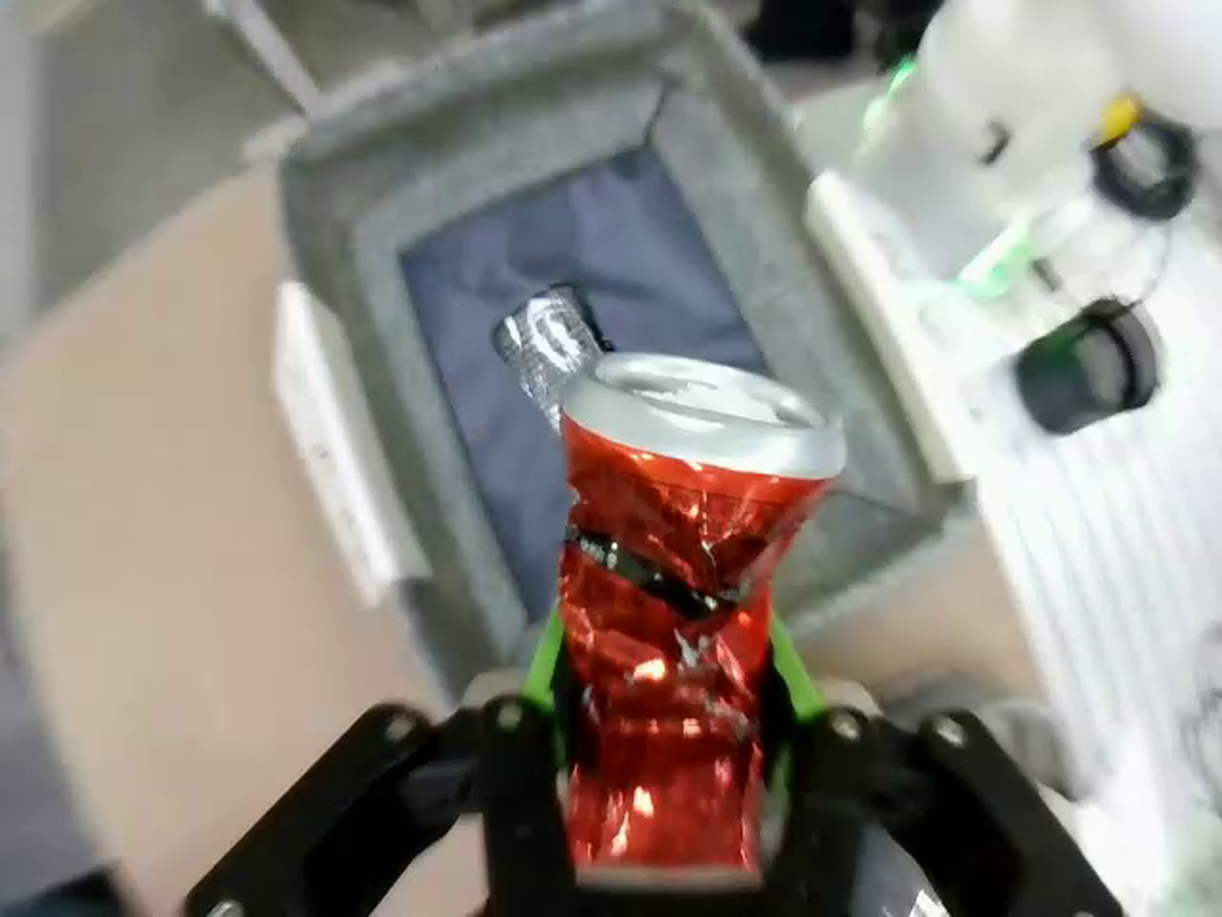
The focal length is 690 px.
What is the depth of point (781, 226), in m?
0.326
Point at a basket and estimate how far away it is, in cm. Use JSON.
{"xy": [365, 213], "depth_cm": 34.6}
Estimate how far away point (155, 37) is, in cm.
146.8
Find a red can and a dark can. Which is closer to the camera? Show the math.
Red can: at (674, 631), depth ≈ 11.8 cm
Dark can: at (543, 342), depth ≈ 32.1 cm
Comparison: 11.8 < 32.1
Closer to the camera: red can
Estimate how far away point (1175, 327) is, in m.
0.468
